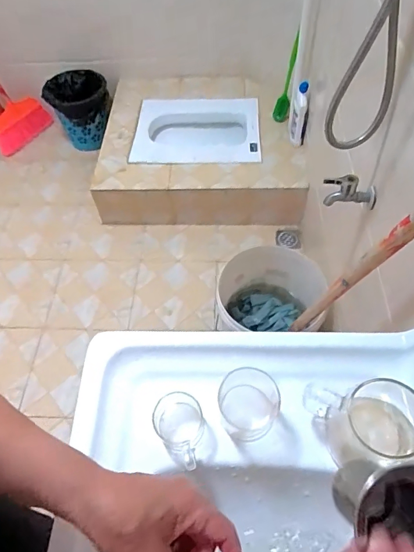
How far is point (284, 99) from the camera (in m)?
1.498
